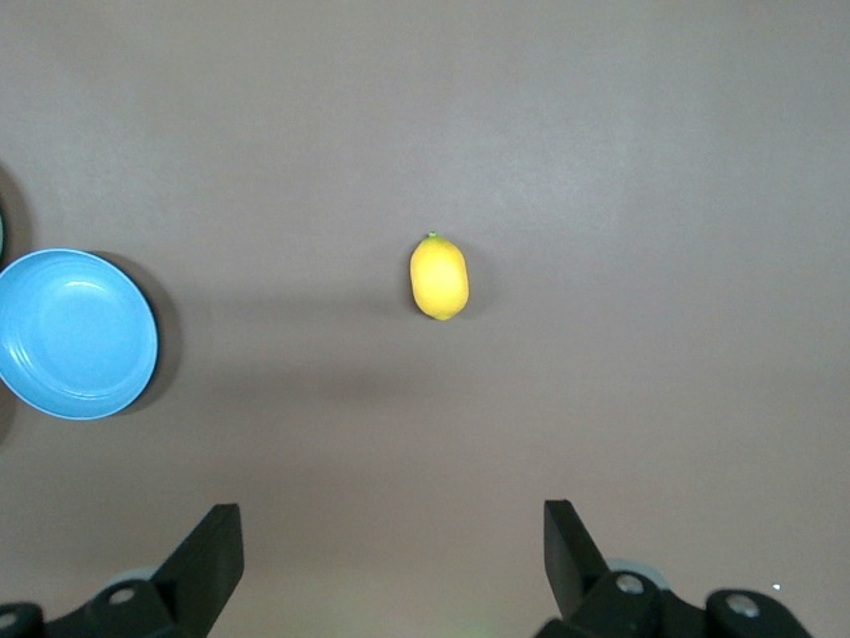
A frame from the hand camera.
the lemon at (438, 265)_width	58 mm
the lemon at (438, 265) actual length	87 mm
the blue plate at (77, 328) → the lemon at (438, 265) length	426 mm
